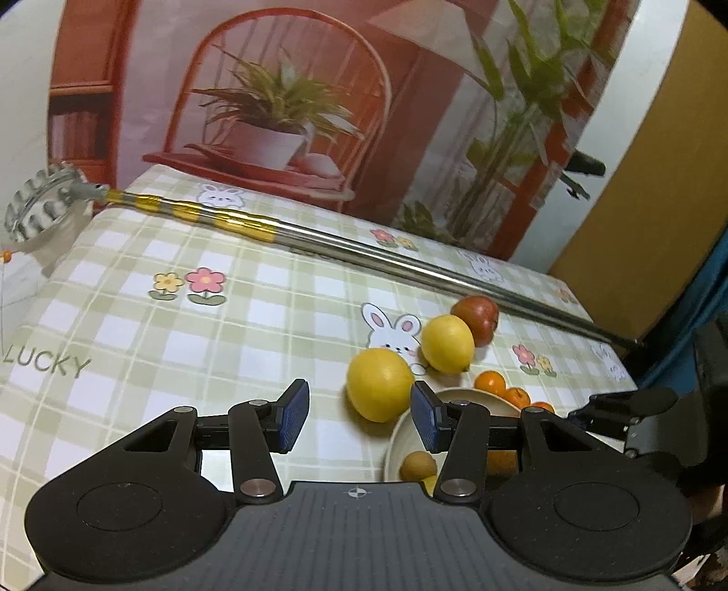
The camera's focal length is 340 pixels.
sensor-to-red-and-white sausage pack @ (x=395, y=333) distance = not in the image
the spot at pixel (x=263, y=444) camera distance = 8 centimeters
long metal pole (x, y) = (x=364, y=248)
